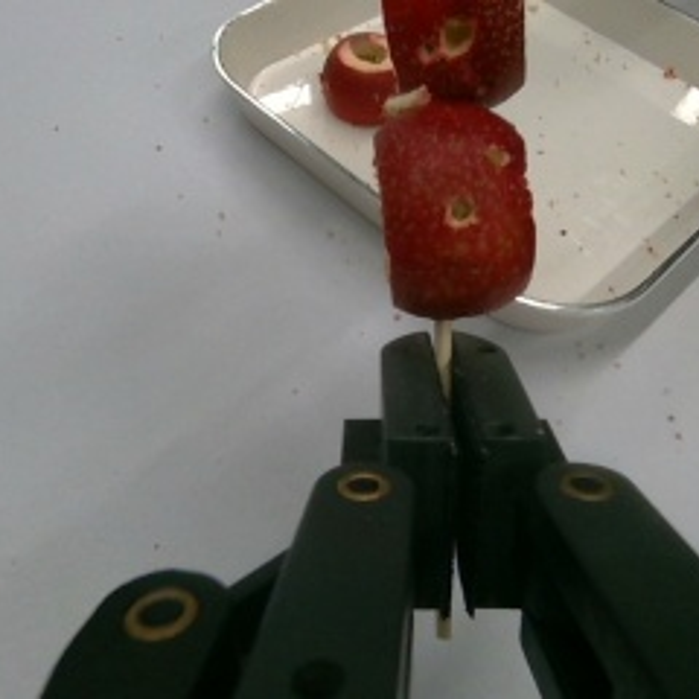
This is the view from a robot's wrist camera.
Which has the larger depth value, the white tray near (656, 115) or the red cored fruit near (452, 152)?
Of the two, the white tray near (656, 115) and the red cored fruit near (452, 152), the farther is the white tray.
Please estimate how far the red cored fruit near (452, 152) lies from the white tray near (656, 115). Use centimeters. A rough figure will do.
The direct distance between the red cored fruit near (452, 152) and the white tray near (656, 115) works out to 17 centimeters.
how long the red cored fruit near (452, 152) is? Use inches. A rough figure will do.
The object referred to as the red cored fruit near (452, 152) is roughly 1 inch long.
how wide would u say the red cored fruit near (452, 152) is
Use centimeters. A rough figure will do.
The red cored fruit near (452, 152) is roughly 2 centimeters across.
